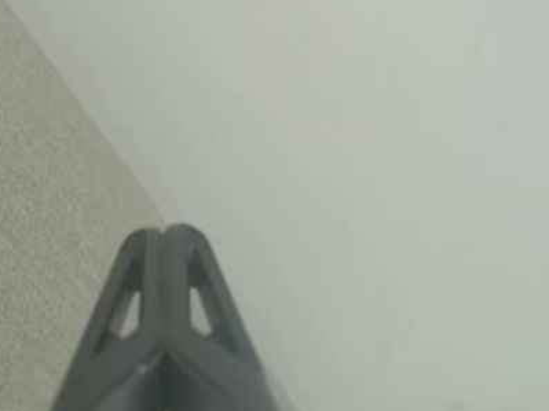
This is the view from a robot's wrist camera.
Measured point to point, the surface at (461, 359) and the surface at (275, 318) are 237 mm apart.
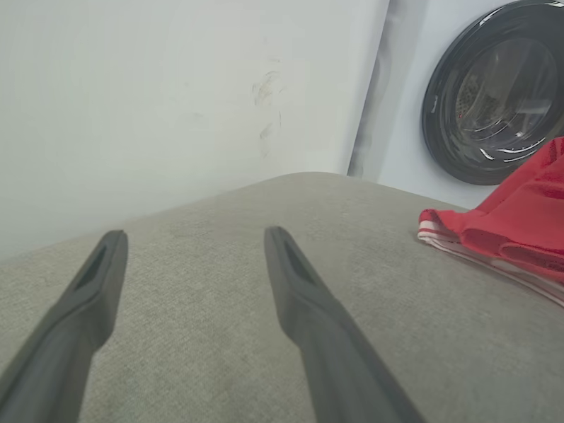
Measured point to point, the surface at (529, 3) and the surface at (165, 390) are 1199 mm apart.
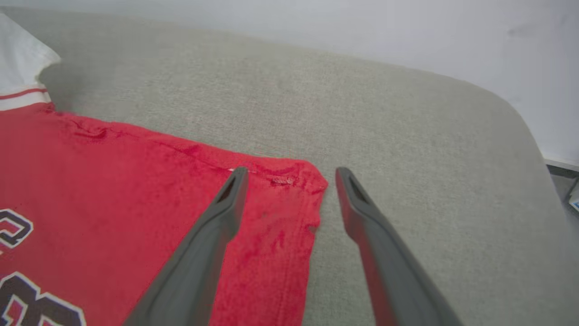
Measured point to point, the surface at (380, 131) and the surface at (72, 198) are 303 mm apart.
